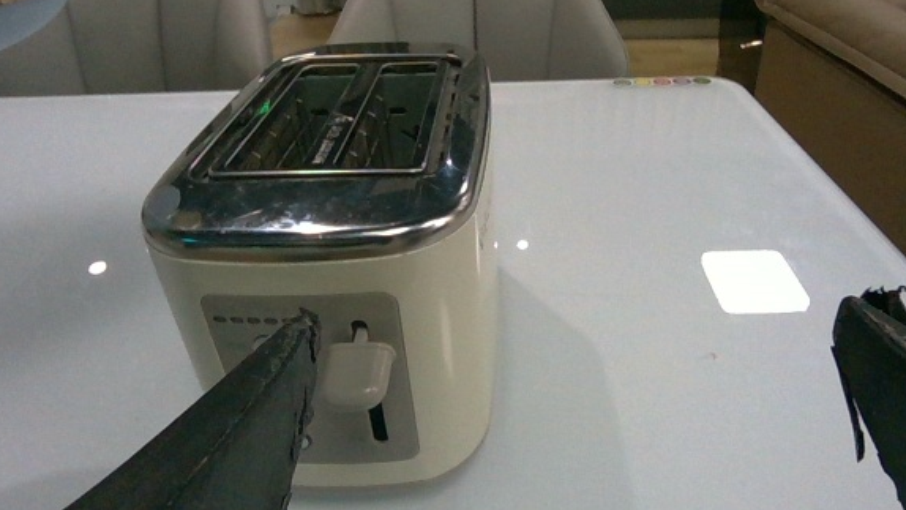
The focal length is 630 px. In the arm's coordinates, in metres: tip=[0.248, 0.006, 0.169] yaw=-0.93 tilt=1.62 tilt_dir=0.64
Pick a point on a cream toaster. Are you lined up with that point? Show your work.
Cream toaster: pixel (332, 267)
Spot straight below the gripper: below the picture
Offset right in the picture ≈ -0.077 m
Offset up in the picture ≈ 0.125 m
Picture right, in the arm's axes = (cos(yaw), sin(yaw)) = (cos(-0.93), sin(-0.93)) = (0.598, -0.802)
Picture up, in the arm's axes = (-sin(yaw), cos(yaw)) = (0.802, 0.598)
Move = offset right × picture right + offset up × picture up = -0.077 × (0.598, -0.802) + 0.125 × (0.802, 0.598) = (0.054, 0.137) m
Goal = tip + move = (0.248, 0.006) + (0.054, 0.137) = (0.302, 0.143) m
Distance to move = √(0.054² + 0.137²) = 0.147 m
Lined up (within 0.02 m)? 0.147 ≥ 0.02, so no
